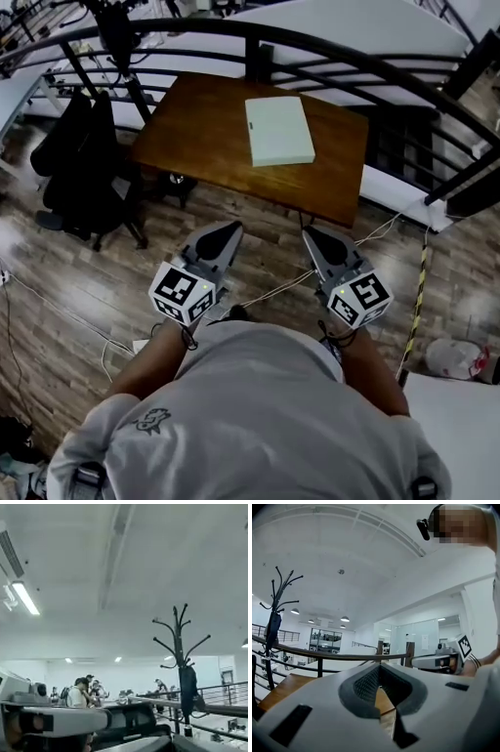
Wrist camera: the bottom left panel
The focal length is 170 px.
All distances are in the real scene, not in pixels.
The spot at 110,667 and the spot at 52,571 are 3.65 m apart.
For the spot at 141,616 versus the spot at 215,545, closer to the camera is the spot at 215,545.
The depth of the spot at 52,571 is 3.31 m.
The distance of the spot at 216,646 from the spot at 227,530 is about 3.72 m.
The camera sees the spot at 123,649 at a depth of 4.85 m.
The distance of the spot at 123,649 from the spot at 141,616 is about 1.09 m.
